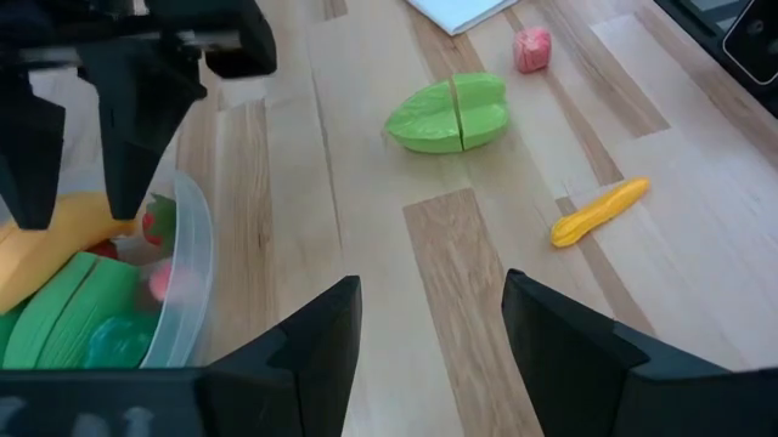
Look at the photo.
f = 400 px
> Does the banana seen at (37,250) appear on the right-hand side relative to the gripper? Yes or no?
no
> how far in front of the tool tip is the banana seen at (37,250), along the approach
~3.5 in
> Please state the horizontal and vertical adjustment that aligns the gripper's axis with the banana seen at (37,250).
left: 7.7 in; down: 1.1 in
